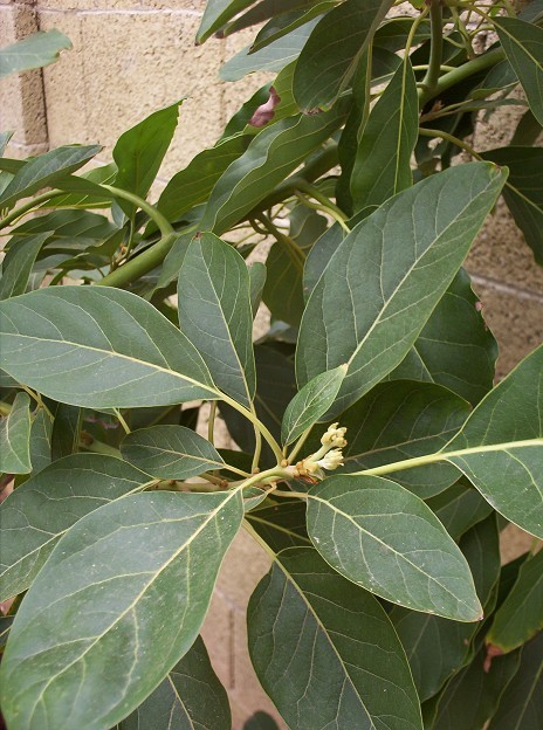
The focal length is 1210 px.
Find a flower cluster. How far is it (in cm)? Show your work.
Position in the image: (324, 455)
Edges: (306, 477), (345, 428)
Size in the image = √((345 − 306)² + (477 − 428)²) = 63 px
Actual size ≈ 3.5 cm
Distance = focal length × actual size ÷ size in the image = 1210 × 3.5 ÷ 63 = 67.2 cm
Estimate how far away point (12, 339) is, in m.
0.675
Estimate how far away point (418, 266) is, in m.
0.692
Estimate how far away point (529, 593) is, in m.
0.903
